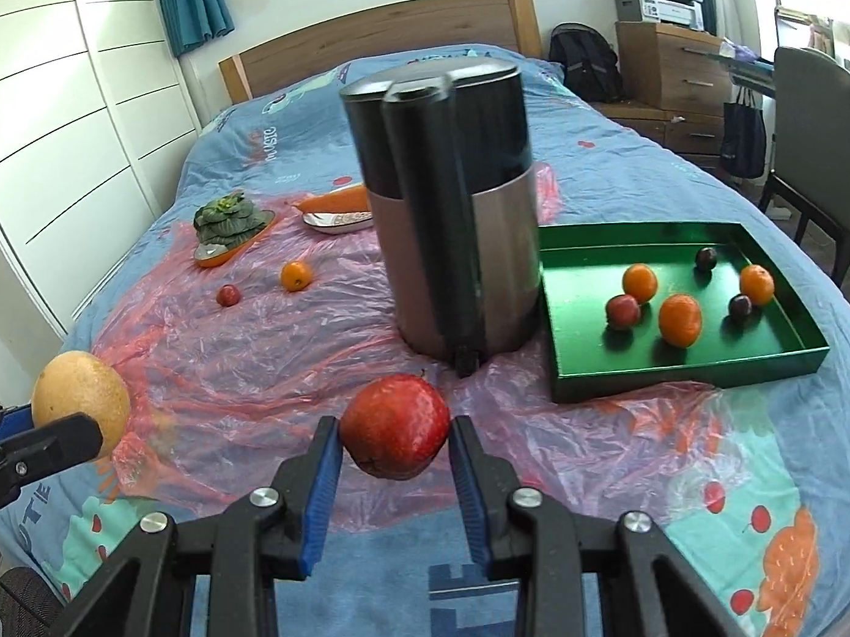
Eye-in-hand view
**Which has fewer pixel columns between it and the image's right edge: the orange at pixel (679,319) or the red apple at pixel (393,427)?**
the orange

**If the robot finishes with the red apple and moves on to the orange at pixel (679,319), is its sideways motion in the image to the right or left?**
right

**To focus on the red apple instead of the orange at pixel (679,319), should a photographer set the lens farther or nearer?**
nearer

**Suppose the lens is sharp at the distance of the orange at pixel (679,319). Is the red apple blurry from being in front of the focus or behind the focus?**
in front of the focus

